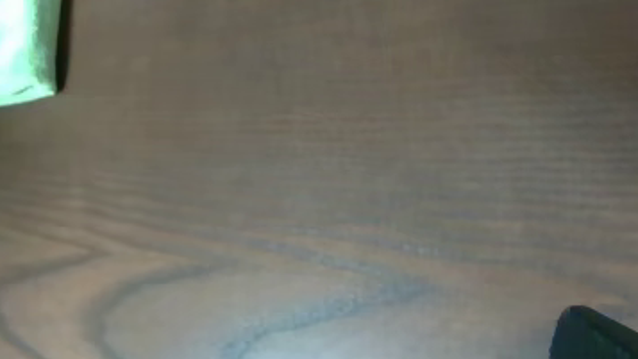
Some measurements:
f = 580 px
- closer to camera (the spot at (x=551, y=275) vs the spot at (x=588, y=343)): the spot at (x=588, y=343)
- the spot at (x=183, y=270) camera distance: 328 mm
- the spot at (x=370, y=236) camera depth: 295 mm
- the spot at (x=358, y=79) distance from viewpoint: 313 mm
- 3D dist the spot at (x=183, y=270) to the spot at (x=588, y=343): 269 mm
